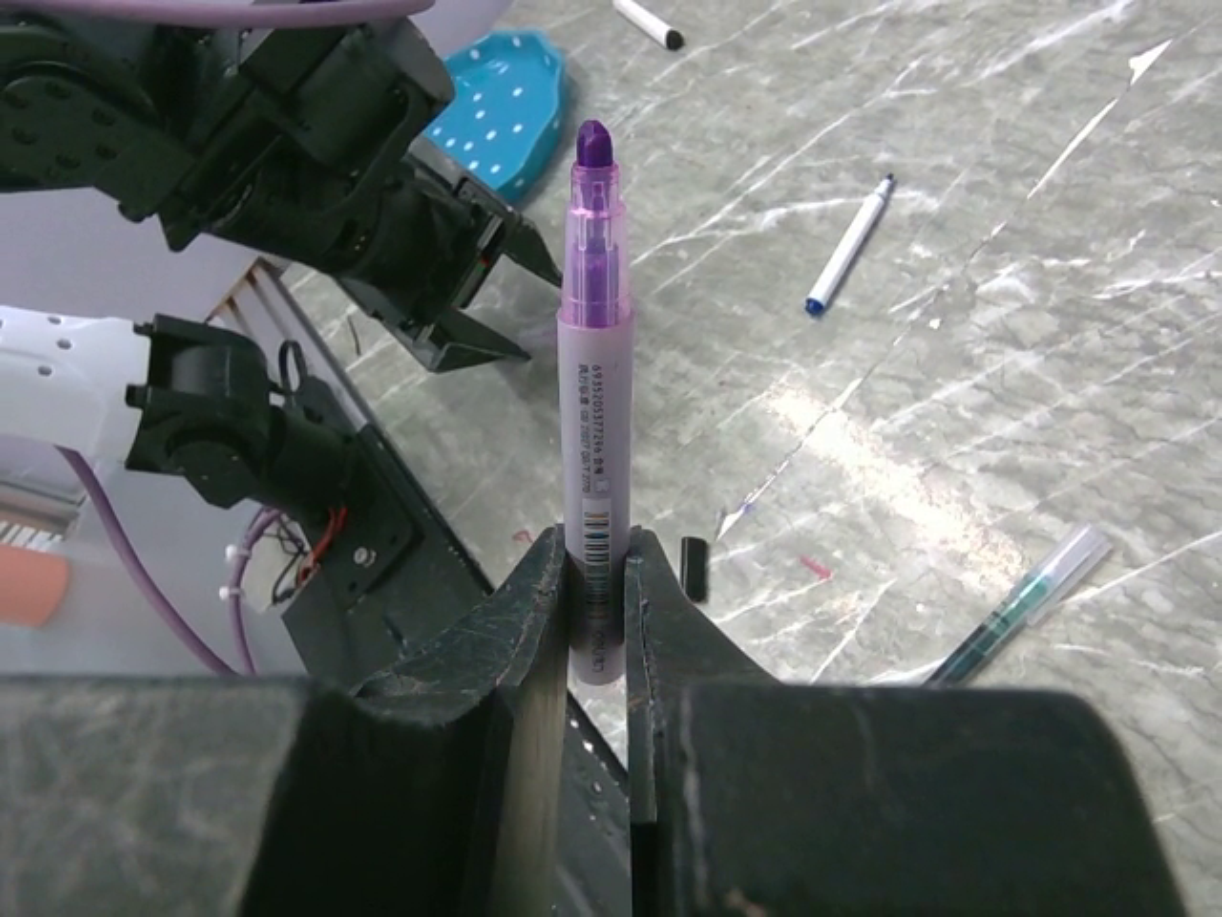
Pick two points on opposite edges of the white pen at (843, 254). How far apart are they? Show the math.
Actual span ≈ 8.8 cm
Edges: (810, 314), (889, 174)
Span in pixels = √((889 - 810)² + (314 - 174)²) = 161 px
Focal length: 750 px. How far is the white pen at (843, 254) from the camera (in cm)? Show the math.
Distance = focal length × actual span / span in pixels = 750 × 8.8 / 161 = 41.0 cm
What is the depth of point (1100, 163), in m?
0.348
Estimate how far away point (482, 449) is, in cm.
47.4
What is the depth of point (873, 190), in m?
0.403
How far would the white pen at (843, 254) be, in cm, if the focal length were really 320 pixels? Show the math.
Distance = focal length × actual span / span in pixels = 320 × 8.8 / 161 = 17.5 cm
